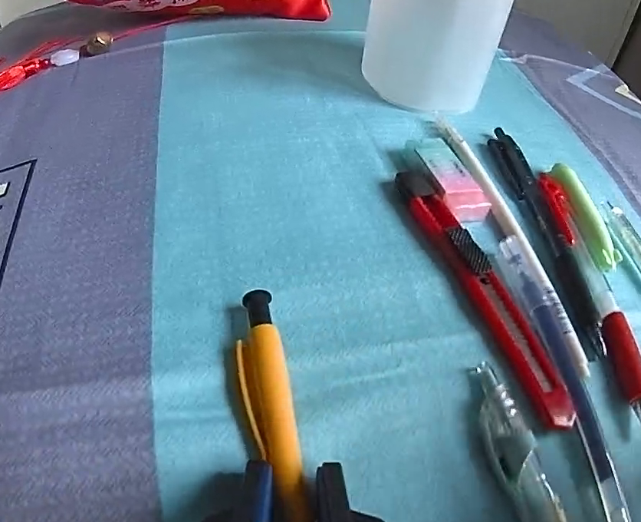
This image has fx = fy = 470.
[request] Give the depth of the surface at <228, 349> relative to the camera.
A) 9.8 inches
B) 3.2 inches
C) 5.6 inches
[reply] C)
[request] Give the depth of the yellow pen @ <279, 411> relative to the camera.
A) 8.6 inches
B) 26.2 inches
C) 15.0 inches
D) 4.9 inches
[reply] D)
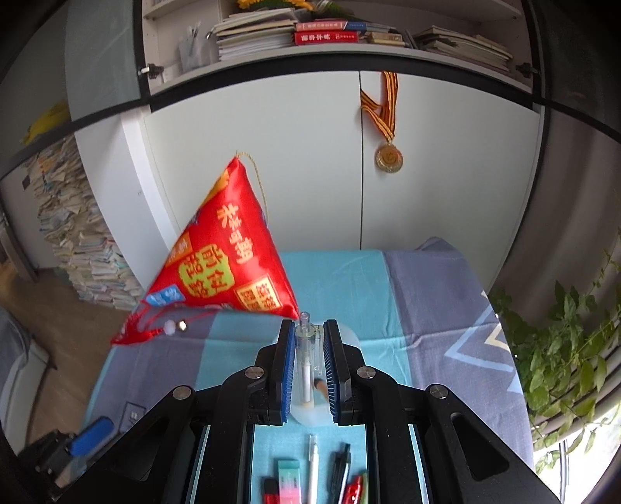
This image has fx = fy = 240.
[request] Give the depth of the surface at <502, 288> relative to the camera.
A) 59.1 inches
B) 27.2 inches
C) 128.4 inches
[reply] B)
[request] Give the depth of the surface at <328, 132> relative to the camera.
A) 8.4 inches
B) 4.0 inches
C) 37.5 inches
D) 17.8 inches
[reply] D)
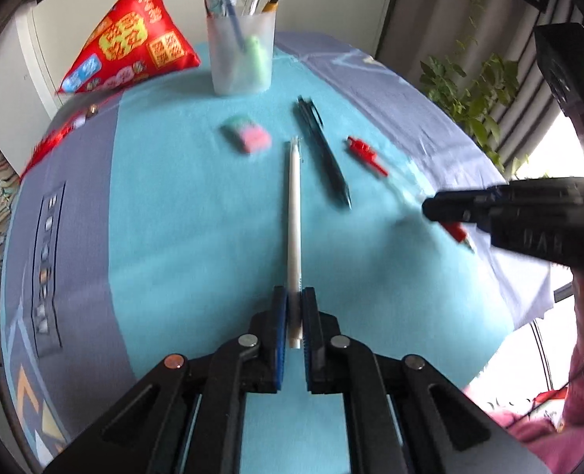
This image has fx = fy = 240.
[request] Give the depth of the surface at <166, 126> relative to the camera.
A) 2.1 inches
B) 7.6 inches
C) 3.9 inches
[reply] B)
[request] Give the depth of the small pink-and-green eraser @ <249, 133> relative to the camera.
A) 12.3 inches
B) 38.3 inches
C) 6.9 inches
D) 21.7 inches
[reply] C)
